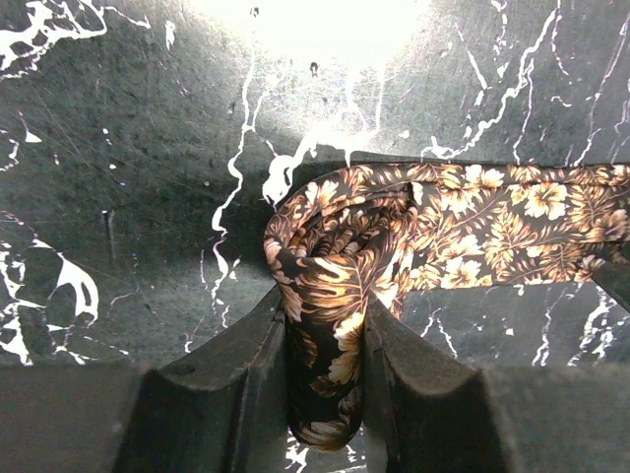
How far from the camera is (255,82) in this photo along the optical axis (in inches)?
6.13

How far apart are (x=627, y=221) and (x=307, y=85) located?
19.0 cm

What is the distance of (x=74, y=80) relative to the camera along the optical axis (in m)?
0.139

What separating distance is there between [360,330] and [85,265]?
113 millimetres

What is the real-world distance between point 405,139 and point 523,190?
0.064 metres

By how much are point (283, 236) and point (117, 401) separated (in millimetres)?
94

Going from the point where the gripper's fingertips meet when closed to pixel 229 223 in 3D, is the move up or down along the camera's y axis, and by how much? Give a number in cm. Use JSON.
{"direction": "up", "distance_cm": 2.5}

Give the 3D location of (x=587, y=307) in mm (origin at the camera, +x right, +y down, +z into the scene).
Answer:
(180, 47, 272)

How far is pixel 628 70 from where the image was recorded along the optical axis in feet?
0.665

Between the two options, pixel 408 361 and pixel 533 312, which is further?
pixel 533 312

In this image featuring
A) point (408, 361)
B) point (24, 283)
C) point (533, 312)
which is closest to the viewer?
point (408, 361)

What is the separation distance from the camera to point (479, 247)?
0.662ft

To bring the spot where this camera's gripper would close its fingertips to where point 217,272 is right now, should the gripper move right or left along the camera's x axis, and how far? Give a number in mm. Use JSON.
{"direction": "left", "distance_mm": 45}

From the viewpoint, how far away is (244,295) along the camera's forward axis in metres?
0.191

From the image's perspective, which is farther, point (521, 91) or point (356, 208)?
point (521, 91)

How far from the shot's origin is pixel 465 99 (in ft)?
0.601

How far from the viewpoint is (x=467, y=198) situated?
188 mm

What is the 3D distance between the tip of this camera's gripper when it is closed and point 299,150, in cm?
5.9

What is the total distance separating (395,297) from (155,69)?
0.366 feet

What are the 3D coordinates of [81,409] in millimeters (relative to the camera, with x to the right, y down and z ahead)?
(-17, 13, 32)

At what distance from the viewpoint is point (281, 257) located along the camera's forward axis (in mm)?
111

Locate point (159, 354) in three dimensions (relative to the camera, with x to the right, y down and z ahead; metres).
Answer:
(-0.069, 0.052, 0.191)

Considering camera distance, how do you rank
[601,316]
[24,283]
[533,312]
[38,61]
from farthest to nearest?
[601,316], [533,312], [24,283], [38,61]

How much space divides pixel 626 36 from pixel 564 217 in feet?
0.291

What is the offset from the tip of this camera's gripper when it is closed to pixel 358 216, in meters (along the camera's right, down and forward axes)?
(0.013, -0.027, 0.008)

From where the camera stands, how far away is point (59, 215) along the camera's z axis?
15.5cm

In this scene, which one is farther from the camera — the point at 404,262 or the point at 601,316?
the point at 601,316
